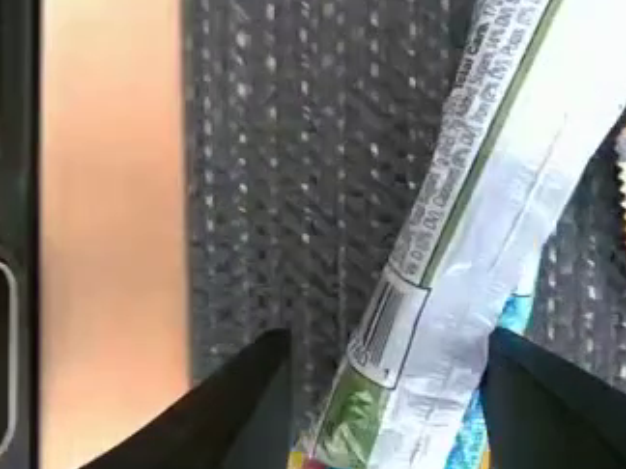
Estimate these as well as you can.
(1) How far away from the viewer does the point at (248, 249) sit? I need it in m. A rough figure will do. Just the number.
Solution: 0.13
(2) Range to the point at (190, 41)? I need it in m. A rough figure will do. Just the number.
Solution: 0.13
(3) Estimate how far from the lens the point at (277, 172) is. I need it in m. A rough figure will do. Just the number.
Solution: 0.13
